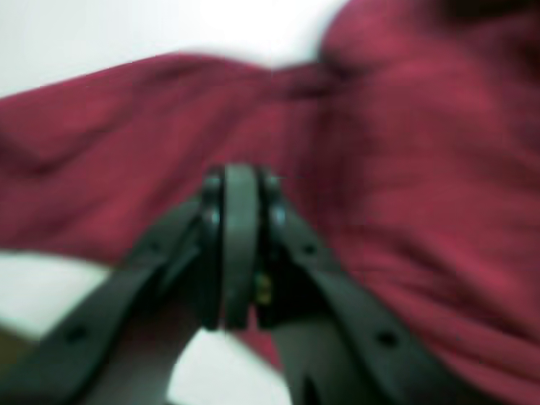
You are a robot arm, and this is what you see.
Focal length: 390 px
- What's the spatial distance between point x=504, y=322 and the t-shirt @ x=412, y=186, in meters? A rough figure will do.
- About 0.09 meters.
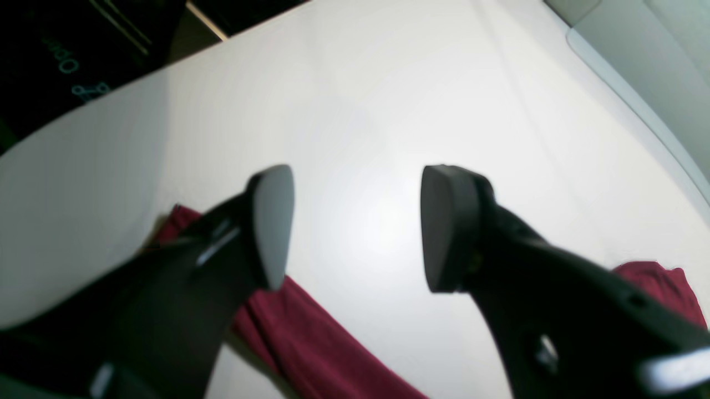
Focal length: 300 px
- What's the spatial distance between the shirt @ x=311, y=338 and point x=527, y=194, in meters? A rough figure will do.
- About 0.28 meters.
